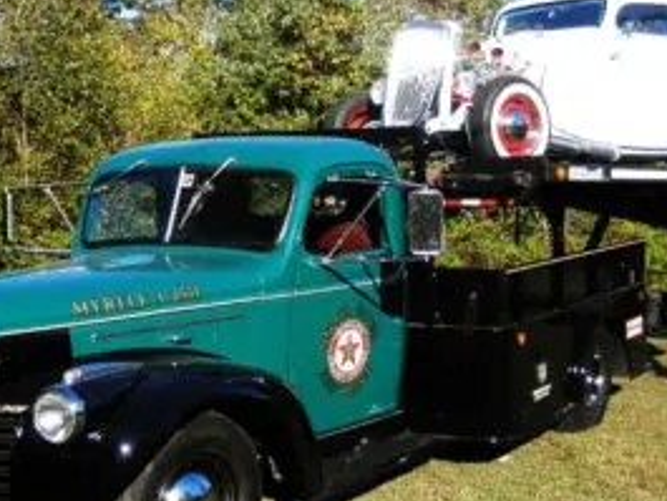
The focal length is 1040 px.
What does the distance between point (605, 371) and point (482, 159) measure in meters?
1.65

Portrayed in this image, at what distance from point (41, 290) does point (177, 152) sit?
4.60 ft

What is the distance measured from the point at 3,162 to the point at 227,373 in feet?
41.2

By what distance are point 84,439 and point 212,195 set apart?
1788 mm

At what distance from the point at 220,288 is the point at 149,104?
39.1ft

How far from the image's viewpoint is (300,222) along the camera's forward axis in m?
5.00

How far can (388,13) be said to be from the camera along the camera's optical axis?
81.2 feet

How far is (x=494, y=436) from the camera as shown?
532 cm

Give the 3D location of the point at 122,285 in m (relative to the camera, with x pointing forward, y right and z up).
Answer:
(4.39, -0.85, -0.15)

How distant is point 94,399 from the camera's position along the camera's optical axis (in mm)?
3827

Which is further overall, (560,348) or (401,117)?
(401,117)

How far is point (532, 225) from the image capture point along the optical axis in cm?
1407

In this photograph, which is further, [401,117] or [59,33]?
[59,33]

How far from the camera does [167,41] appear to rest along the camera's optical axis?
96.5 ft

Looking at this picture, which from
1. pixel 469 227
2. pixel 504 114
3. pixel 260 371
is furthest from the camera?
pixel 469 227

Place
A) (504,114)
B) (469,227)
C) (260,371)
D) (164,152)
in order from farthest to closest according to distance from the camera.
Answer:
(469,227), (504,114), (164,152), (260,371)

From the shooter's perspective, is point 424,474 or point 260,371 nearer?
point 260,371

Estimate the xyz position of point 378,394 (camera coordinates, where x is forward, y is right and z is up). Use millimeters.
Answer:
(5430, 242, -752)

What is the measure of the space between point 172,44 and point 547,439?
76.3 feet

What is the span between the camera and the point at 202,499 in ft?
13.8

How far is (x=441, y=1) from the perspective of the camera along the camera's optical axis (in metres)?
31.4

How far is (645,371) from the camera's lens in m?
7.90

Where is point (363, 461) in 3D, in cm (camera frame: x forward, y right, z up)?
(500, 15, -102)
